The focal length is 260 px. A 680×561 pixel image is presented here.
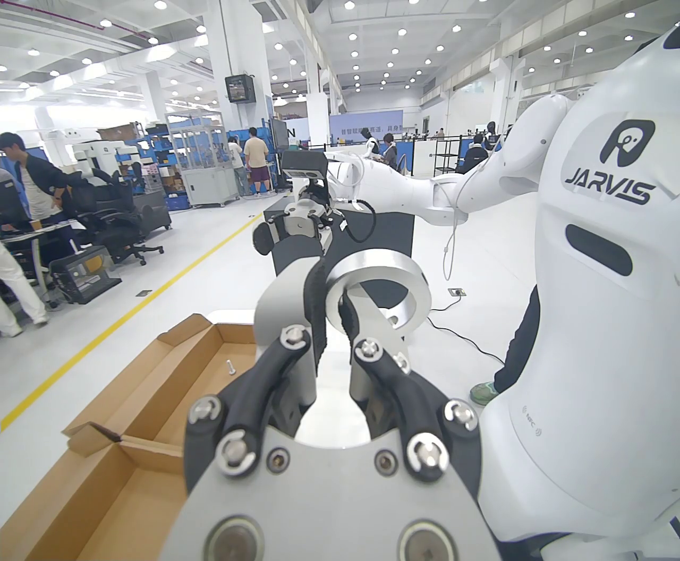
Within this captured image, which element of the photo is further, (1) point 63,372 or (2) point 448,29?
(2) point 448,29

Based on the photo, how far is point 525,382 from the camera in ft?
1.083

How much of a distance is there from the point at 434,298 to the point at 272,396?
2181mm

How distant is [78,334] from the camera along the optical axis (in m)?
1.964

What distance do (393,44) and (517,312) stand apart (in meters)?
7.565

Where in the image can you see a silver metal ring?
(377, 292)

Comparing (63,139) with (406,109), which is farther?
(406,109)

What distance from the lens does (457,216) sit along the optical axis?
1.915 feet

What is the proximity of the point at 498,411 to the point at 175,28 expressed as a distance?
8313mm

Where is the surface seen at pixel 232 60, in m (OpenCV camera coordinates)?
(-1.891, -4.255, 4.580)

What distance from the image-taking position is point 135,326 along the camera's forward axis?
6.668 feet

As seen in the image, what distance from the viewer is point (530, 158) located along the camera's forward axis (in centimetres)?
33.8

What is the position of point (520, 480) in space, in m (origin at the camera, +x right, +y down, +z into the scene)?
(0.237, 0.247, 0.296)

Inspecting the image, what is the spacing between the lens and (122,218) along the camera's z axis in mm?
3121

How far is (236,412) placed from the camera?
0.229ft

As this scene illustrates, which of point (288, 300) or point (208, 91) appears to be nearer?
point (288, 300)

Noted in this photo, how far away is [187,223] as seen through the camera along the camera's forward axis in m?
4.810

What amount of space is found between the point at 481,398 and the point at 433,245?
2194mm
